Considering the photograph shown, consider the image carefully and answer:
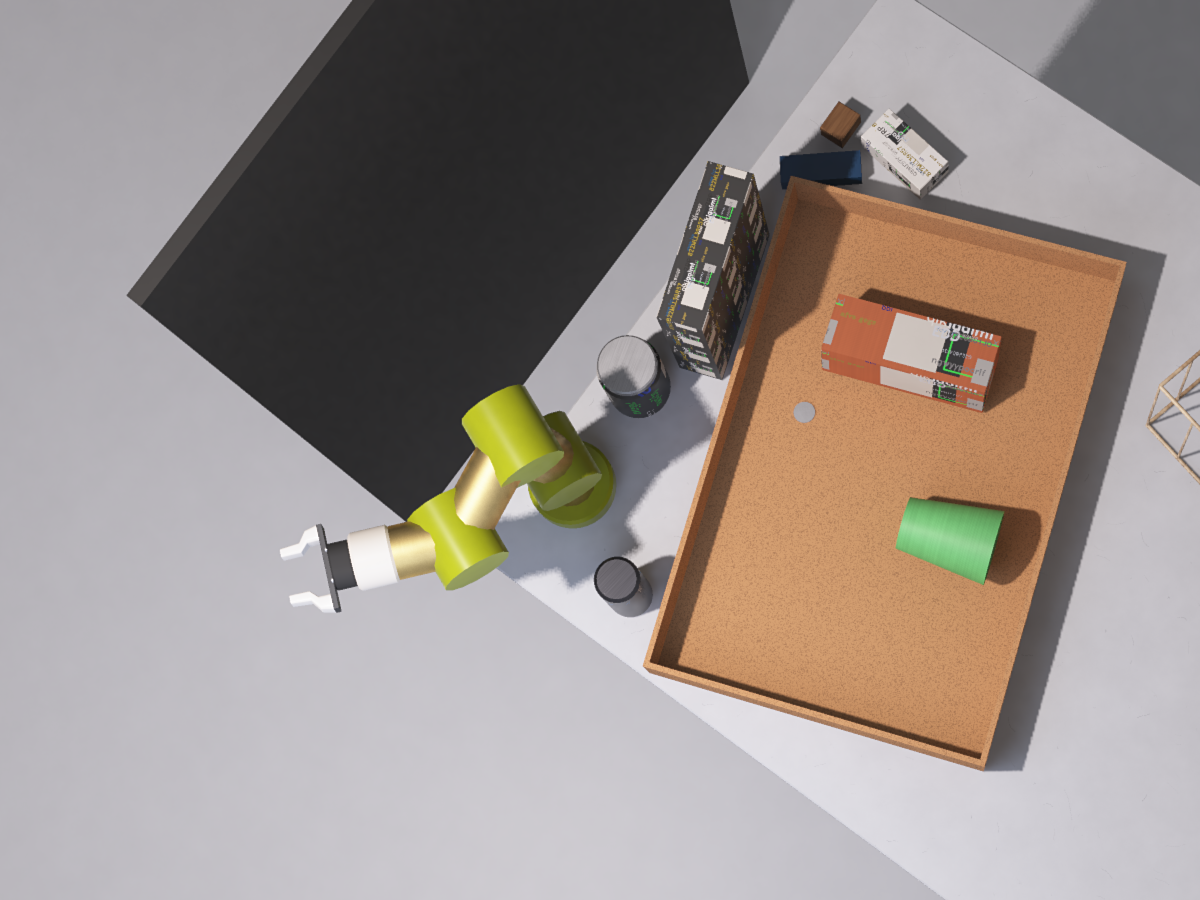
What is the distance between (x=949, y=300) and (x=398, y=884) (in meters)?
1.403

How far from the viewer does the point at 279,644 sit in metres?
4.128

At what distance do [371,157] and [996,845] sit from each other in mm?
1053

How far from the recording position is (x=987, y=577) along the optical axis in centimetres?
308.9

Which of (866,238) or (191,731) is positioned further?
(191,731)

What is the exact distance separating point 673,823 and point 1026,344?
3.823ft

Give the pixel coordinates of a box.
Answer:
(904,154)

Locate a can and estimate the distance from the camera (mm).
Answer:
(623, 586), 3009 mm

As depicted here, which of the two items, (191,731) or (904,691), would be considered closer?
(904,691)

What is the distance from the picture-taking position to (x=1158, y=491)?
3085 millimetres

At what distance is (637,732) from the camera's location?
13.219ft

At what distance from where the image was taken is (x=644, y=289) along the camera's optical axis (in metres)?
4.159

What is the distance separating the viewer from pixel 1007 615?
3.077 metres

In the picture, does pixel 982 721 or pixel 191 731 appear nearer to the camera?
pixel 982 721

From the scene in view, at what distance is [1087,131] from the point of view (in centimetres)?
317.6

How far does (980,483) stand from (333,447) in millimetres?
912

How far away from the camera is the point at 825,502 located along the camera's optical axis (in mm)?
3130

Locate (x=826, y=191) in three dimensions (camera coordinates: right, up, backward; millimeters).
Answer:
(265, 302, -3132)

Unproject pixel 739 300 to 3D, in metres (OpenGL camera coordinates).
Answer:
(0.163, 0.174, -3.123)
